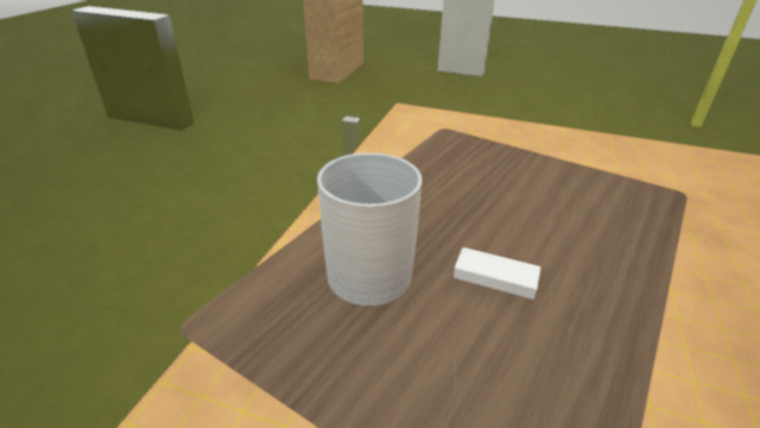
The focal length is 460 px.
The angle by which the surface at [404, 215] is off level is 89°.
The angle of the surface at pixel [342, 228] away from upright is 1°.
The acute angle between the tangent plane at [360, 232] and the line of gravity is 1°.
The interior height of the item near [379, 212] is 9 centimeters.
